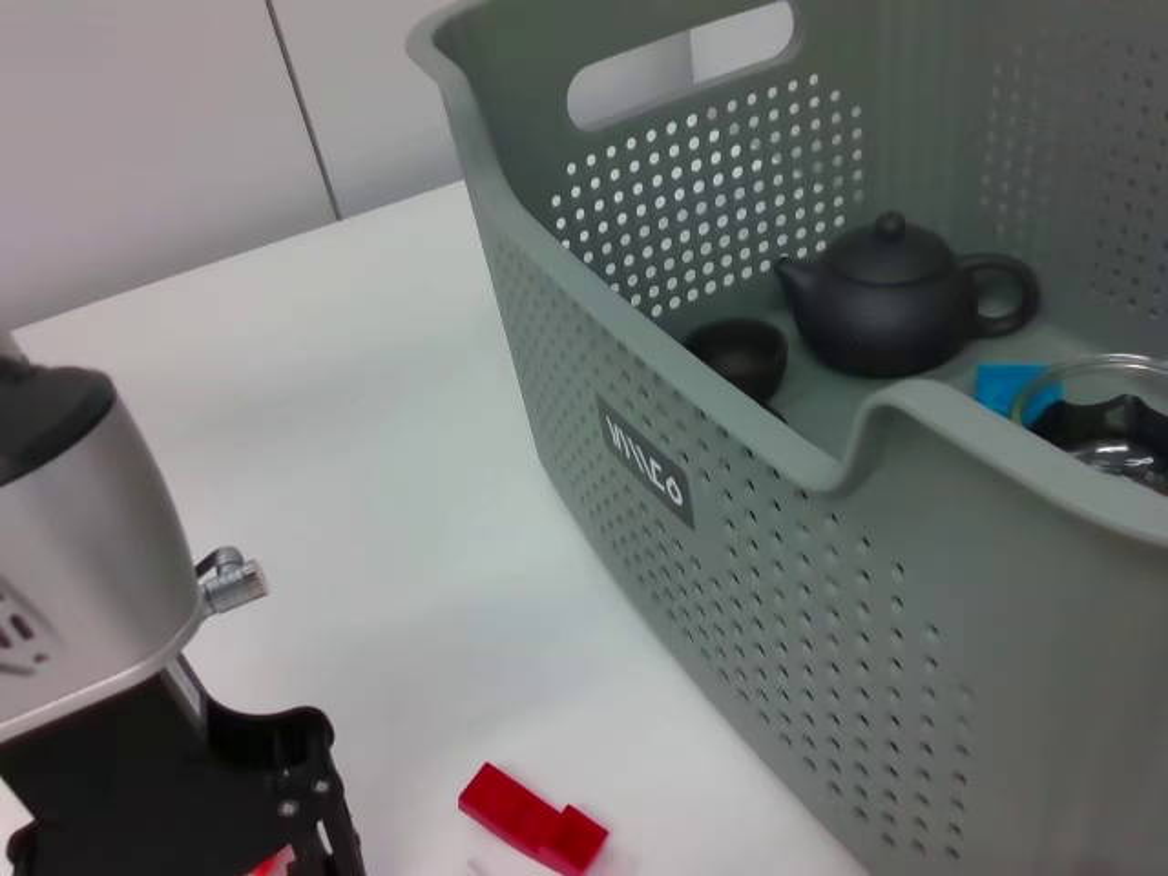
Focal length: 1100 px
width (the dark clay teapot near (904, 294)) ... 91 millimeters
front-most of the bin near (603, 349), the dark teacup near (740, 356) ... the bin
